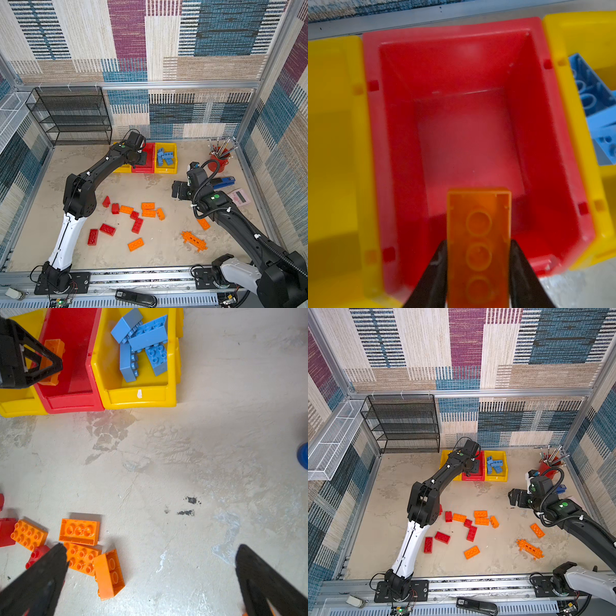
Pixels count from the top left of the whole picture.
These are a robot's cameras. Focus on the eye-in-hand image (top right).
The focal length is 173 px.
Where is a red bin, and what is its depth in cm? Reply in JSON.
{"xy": [534, 133], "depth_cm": 13.9}
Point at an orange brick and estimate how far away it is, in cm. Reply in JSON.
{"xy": [479, 213], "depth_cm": 8.4}
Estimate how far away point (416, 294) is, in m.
0.060
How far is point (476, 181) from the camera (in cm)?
17.5
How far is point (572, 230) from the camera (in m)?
0.108
